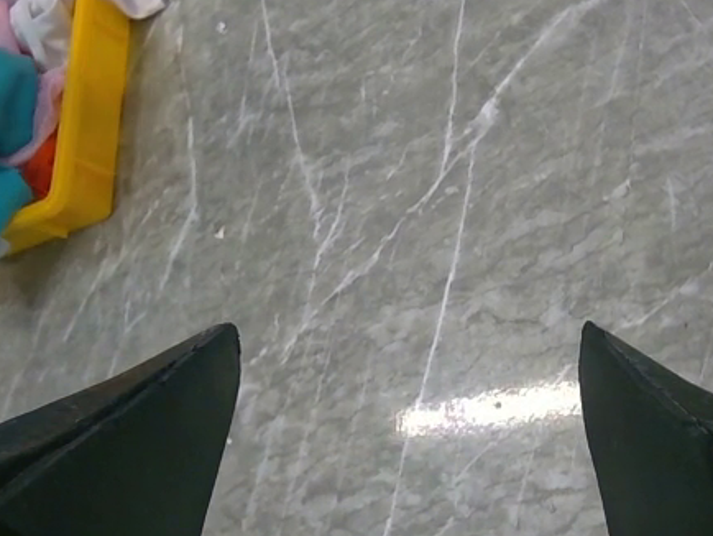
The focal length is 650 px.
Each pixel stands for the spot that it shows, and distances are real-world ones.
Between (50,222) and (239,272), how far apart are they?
0.673 feet

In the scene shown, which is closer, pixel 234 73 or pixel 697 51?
pixel 697 51

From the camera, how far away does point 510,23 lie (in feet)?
1.347

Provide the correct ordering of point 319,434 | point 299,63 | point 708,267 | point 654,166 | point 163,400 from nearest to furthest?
1. point 163,400
2. point 708,267
3. point 654,166
4. point 319,434
5. point 299,63

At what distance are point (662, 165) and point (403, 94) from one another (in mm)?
188

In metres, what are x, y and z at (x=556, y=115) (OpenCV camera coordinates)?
(0.120, -0.091, 0.375)

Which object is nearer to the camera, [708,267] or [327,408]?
[708,267]

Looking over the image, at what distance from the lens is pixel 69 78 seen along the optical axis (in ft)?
1.936

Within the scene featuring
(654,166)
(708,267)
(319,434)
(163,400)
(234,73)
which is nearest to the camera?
(163,400)

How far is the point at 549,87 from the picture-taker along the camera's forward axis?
0.382 metres

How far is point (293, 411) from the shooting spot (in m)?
0.434

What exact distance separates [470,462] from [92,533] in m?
0.289

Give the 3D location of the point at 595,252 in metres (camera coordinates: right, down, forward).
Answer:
(0.131, -0.008, 0.340)

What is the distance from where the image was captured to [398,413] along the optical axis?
15.27 inches

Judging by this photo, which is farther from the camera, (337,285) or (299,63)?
(299,63)

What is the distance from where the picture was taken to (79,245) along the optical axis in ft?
2.061

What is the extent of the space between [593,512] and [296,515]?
0.189 metres

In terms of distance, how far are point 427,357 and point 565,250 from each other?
0.338 feet

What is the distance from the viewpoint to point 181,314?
0.522 metres

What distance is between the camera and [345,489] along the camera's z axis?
0.396 m

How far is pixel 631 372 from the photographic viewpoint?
107 millimetres

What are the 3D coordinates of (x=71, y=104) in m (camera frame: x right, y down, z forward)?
(-0.243, -0.141, 0.580)

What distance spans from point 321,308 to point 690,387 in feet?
1.151
